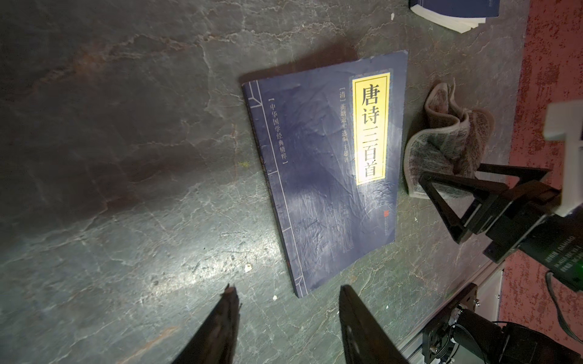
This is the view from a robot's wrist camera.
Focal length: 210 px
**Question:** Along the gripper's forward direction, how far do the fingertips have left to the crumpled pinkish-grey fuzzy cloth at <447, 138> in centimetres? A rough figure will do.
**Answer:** 19

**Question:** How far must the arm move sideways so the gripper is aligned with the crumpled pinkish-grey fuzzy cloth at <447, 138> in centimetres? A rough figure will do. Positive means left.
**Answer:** -20

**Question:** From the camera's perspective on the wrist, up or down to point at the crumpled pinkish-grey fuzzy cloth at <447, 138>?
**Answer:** up

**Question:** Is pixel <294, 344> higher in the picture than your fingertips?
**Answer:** no

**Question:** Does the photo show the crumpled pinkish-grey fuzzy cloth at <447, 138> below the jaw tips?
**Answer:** no

